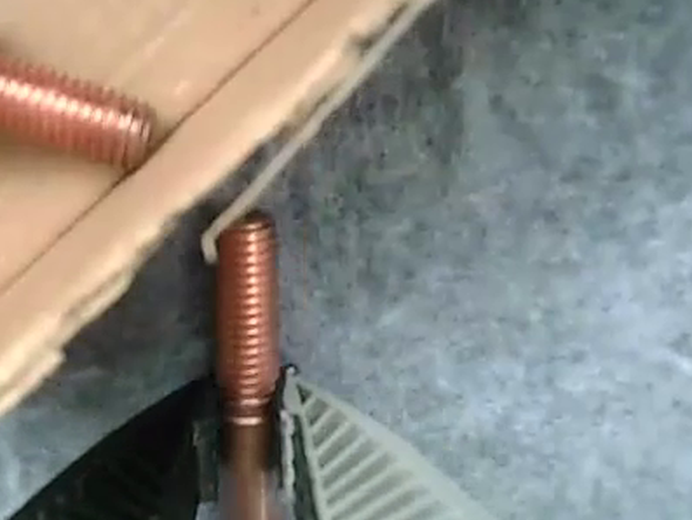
**Question:** Please report the distance between the lens and the copper bolt at (244, 370). No need to be exact. Tell me briefly.
**Answer:** Depth: 11 centimetres.

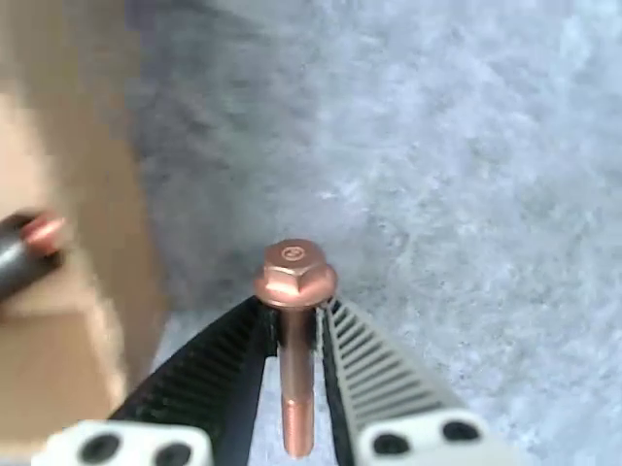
**Question:** Please report the distance between the lens and the copper-coloured bolt at (294, 275). No need to be exact. Tell me briefly.
**Answer:** Depth: 11 centimetres.

